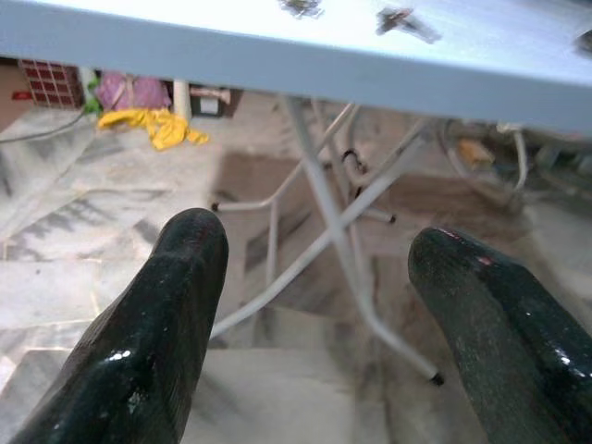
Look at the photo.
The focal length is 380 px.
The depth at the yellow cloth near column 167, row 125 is 148 cm.
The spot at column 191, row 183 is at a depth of 128 cm.
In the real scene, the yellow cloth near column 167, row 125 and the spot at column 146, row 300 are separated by 156 cm, point to point.
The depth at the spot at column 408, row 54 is 27 cm.
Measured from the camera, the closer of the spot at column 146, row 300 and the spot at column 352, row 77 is the spot at column 146, row 300.
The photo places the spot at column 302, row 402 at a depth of 81 cm.
